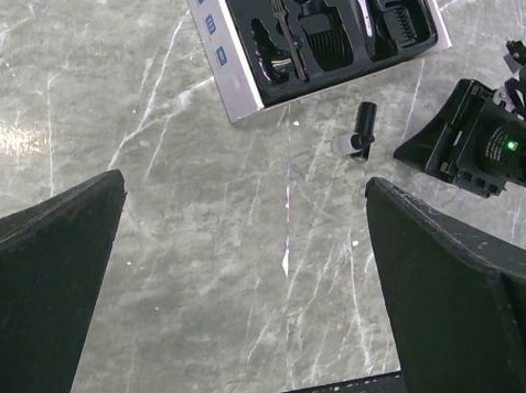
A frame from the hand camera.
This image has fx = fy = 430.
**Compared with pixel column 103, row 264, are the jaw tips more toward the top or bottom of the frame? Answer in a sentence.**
The jaw tips are closer to the top edge than pixel column 103, row 264.

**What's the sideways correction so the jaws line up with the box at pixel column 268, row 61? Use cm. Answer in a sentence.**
The lateral move that lines the hand up with the box at pixel column 268, row 61 is 1.0 cm right.

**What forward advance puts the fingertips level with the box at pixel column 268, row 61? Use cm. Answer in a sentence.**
The forward offset of the box at pixel column 268, row 61 from the gripper's fingertips along the approach axis is 21.1 cm.

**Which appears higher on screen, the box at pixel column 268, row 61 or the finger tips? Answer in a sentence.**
The box at pixel column 268, row 61 is higher in the shot.

